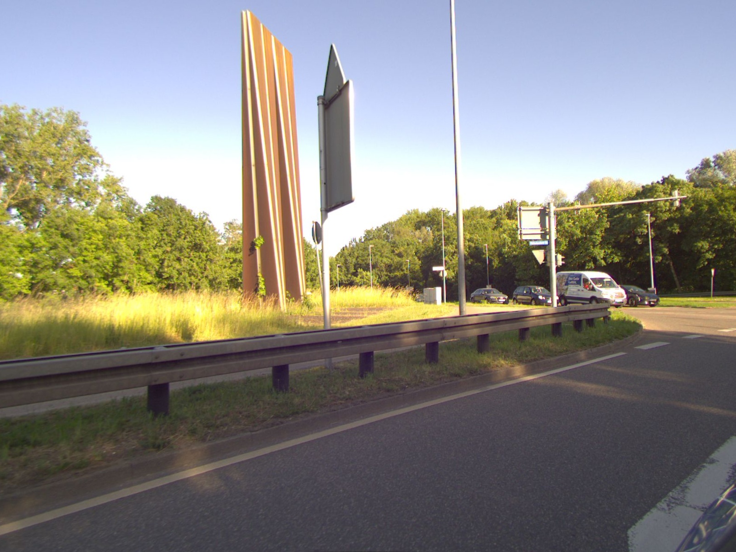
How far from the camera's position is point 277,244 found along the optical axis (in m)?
18.7

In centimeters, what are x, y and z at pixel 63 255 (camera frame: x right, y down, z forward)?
(-3020, -195, 4511)

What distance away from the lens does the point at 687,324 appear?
46.6 feet

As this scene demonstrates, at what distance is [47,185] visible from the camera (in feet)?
211

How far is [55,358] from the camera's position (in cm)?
781

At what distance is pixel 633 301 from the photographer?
31.5 meters

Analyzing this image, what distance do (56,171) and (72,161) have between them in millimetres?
2525

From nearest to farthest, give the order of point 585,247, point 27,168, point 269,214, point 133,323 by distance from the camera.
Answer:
point 133,323 → point 269,214 → point 585,247 → point 27,168

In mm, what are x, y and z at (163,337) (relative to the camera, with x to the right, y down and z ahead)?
(-4523, 1305, 10073)

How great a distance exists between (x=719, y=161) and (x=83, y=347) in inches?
3097

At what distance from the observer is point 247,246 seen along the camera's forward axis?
62.2ft

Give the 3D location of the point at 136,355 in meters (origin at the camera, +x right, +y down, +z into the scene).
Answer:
(-4.43, 1.45, 8.72)

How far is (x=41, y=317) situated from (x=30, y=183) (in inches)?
2853

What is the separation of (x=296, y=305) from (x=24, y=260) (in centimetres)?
4270

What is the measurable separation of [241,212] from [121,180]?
5708 centimetres

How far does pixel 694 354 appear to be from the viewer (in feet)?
28.7

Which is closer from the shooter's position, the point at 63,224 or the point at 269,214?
the point at 269,214

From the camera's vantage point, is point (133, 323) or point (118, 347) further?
point (133, 323)

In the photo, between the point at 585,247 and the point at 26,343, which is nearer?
the point at 26,343

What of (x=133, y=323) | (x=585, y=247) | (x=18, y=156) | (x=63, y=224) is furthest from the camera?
(x=18, y=156)

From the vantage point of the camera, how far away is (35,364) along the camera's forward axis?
24.8 feet

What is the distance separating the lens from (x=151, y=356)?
8.68 m

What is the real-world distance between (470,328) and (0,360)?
27.0 ft
